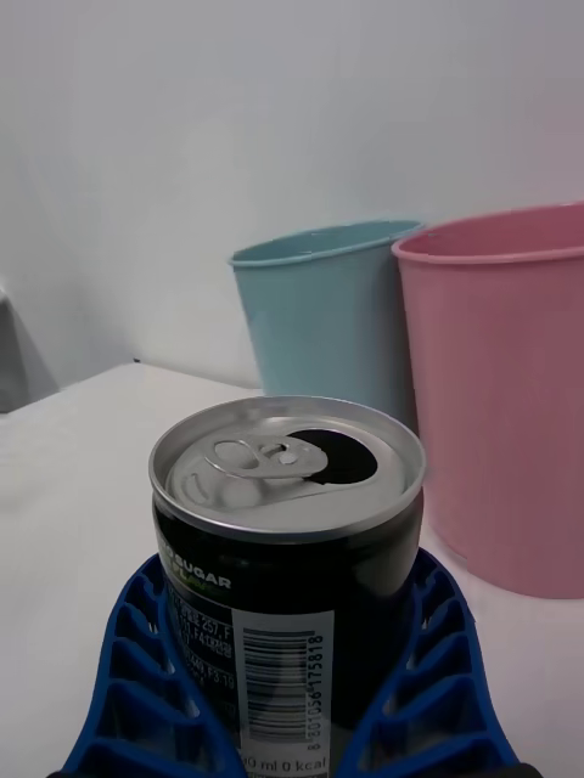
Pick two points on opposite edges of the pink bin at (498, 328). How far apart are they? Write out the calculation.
True size ~ 25.7 cm
Opposite edges: (489, 215), (489, 580)
Size in the image = 580 - 215 = 365 px
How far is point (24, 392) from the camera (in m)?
1.736
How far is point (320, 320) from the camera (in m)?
0.354
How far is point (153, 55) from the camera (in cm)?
56.2
